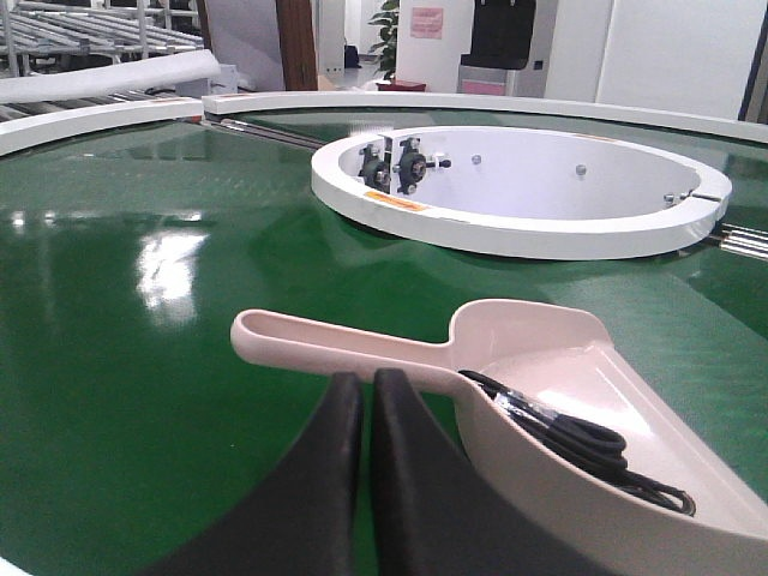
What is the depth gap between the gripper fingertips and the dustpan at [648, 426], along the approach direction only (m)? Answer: 0.212 m.
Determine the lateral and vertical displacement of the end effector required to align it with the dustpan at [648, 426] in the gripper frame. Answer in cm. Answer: Right by 18.4 cm / down by 16.7 cm.
